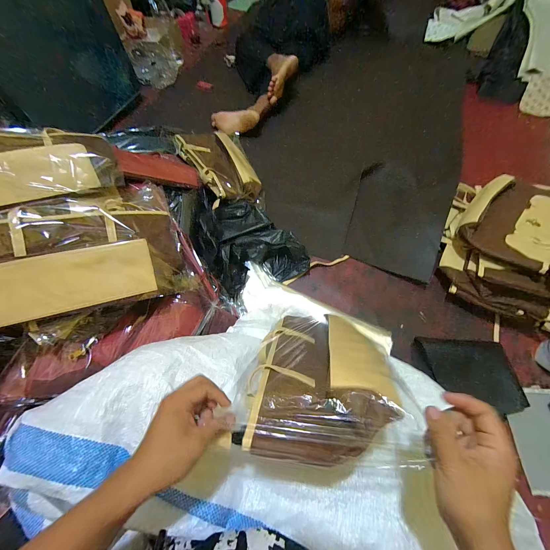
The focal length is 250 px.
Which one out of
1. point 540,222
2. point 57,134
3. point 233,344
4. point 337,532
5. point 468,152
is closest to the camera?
point 337,532

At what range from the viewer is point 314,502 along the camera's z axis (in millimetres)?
383

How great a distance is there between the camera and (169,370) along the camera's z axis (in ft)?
1.400

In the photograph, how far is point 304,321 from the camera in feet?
1.940

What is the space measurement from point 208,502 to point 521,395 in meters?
0.690

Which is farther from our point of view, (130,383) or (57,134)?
(57,134)

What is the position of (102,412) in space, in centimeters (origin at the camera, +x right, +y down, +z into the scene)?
(-25.8, 20.7, 37.9)

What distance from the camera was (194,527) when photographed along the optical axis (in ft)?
1.156

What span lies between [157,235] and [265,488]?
512 millimetres

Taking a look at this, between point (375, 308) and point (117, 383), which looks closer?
point (117, 383)

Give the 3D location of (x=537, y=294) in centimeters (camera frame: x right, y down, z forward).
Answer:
(63.9, 4.6, 61.5)

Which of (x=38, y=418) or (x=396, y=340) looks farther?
(x=396, y=340)

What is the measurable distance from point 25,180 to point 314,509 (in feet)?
2.683

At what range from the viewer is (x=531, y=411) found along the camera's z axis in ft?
2.028

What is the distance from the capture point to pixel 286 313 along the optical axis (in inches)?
26.40

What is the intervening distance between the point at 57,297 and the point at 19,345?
0.126 metres

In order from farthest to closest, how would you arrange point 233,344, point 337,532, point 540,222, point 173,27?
1. point 173,27
2. point 540,222
3. point 233,344
4. point 337,532

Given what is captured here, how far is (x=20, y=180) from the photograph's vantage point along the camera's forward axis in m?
0.525

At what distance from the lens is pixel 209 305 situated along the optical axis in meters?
0.638

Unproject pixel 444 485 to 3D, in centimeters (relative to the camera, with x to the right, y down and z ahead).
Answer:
(16.2, 20.0, 24.1)

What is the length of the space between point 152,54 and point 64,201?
4.326 ft

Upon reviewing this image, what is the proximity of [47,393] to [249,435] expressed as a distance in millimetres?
484

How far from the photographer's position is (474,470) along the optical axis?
23.7 cm
